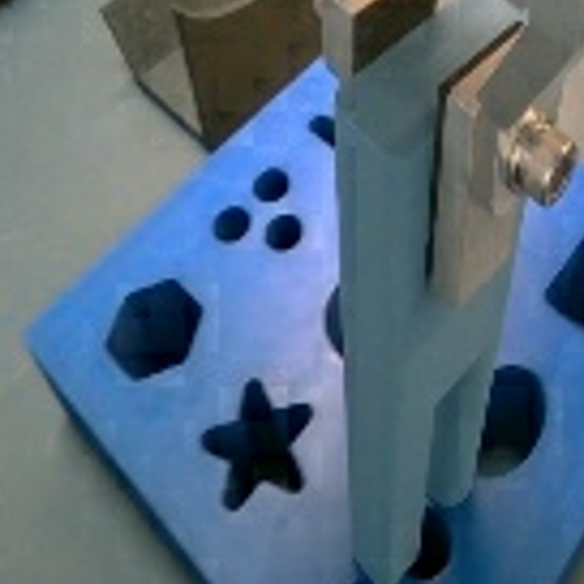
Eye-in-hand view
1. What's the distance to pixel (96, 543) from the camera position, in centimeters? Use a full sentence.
The image puts pixel (96, 543) at a depth of 31.6 cm.
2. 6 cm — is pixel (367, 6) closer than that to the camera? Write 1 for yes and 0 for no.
0
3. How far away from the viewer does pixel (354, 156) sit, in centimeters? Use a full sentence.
The z-distance from the camera to pixel (354, 156) is 12.8 cm.
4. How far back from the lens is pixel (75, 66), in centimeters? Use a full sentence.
From where the picture was taken, pixel (75, 66) is about 50.7 cm away.
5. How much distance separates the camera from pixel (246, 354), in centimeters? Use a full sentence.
Looking through the camera, pixel (246, 354) is about 29.4 cm away.
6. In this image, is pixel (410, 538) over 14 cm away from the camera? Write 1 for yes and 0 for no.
1
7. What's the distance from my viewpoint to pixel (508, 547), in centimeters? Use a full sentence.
By my estimate, pixel (508, 547) is 23.3 cm from the camera.
